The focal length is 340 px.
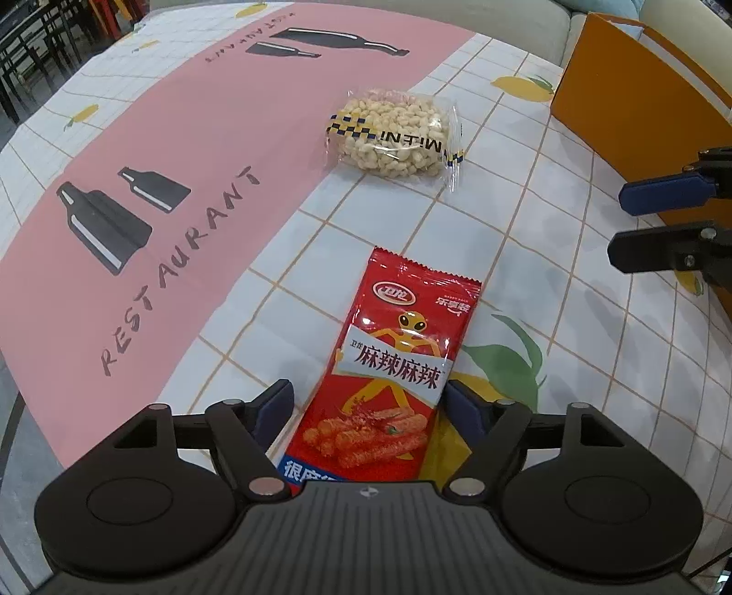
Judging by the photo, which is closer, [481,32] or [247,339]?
[247,339]

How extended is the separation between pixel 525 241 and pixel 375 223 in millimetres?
92

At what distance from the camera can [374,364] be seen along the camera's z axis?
15.2 centimetres

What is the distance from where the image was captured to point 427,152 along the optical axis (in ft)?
0.631

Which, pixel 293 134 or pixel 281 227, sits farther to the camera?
pixel 293 134

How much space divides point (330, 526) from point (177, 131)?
1.012 feet

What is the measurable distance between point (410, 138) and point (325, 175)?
59 millimetres

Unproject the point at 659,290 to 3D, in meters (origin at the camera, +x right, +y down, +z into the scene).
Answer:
(0.209, -0.012, 0.177)

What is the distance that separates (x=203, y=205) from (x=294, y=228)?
0.070 metres

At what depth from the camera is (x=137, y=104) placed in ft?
0.859

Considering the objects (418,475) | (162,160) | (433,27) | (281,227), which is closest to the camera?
(418,475)

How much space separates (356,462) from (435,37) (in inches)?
16.37

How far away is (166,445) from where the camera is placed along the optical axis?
0.066 m

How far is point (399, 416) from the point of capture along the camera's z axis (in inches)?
5.61

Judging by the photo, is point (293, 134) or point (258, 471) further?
point (293, 134)

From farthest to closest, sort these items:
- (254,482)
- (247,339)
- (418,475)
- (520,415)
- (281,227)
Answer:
(281,227), (247,339), (418,475), (520,415), (254,482)

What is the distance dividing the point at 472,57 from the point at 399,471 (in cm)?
37.5

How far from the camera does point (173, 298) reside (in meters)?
0.175

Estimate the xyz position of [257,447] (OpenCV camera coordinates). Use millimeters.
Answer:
(-26, 34, 75)

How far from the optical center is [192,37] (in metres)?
0.327

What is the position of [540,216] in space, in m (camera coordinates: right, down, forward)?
(0.113, -0.059, 0.196)

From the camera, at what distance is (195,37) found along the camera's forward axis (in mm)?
326

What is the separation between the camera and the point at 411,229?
0.623 feet
